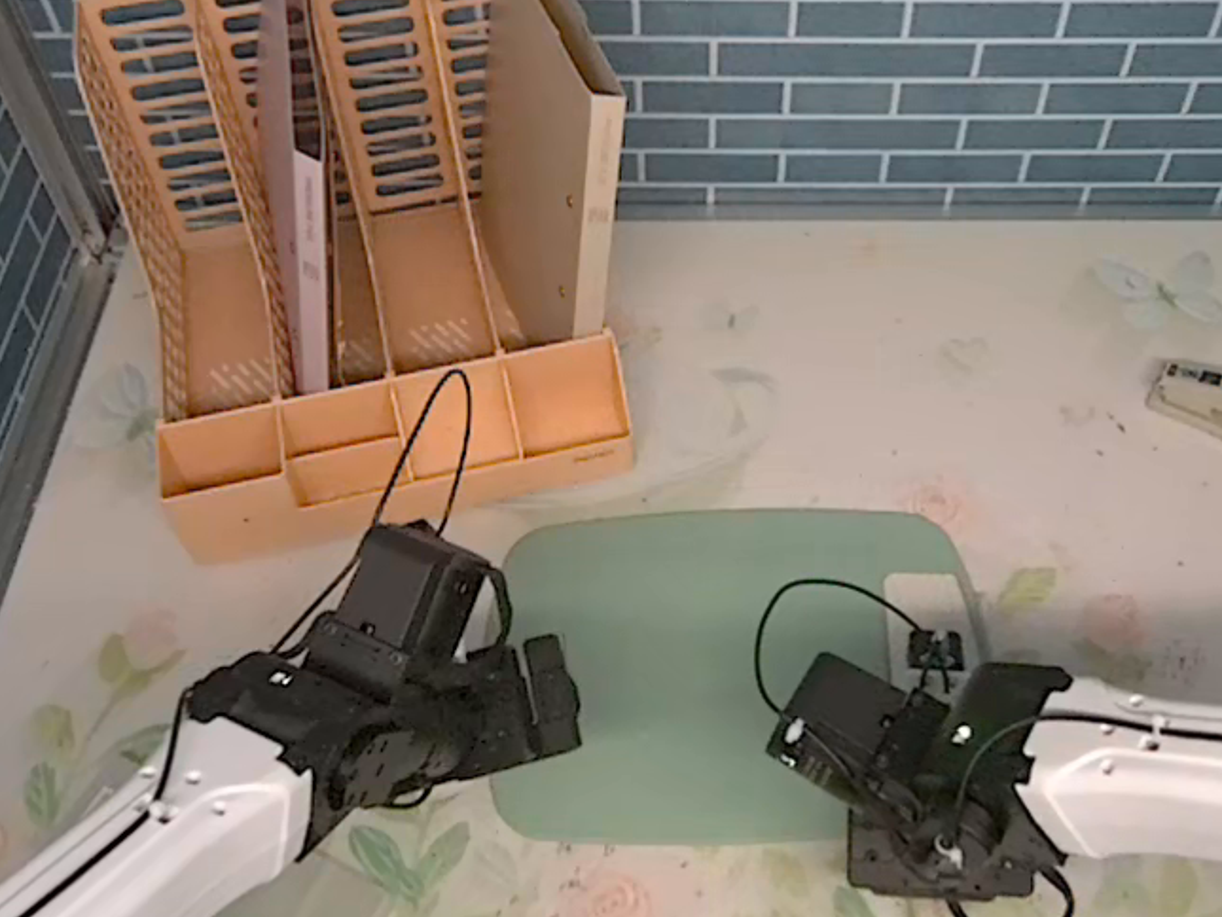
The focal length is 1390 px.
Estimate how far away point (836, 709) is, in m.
0.69
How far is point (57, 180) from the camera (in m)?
1.20
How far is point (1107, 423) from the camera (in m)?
1.10
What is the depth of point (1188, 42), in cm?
113.0
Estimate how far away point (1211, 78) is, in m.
1.17
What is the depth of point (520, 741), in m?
0.77
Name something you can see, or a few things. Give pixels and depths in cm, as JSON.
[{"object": "white papers in organizer", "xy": [298, 184], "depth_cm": 86.1}]
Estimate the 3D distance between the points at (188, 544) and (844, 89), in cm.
62.6
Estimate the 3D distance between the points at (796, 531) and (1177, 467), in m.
0.30
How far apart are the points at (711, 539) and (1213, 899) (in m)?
0.41
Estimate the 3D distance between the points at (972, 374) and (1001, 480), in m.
0.11
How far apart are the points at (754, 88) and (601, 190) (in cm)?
29.2
